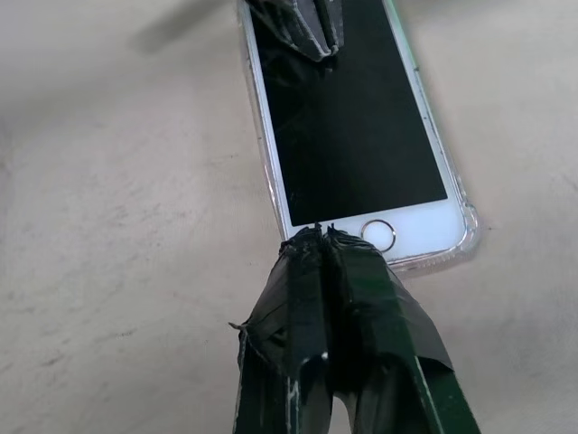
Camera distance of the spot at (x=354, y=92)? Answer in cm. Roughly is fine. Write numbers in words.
eleven centimetres

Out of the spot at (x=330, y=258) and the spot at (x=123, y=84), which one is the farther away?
the spot at (x=123, y=84)

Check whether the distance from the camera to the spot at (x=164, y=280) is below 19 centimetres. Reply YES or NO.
YES

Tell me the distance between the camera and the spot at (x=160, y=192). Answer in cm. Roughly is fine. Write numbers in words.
twelve centimetres

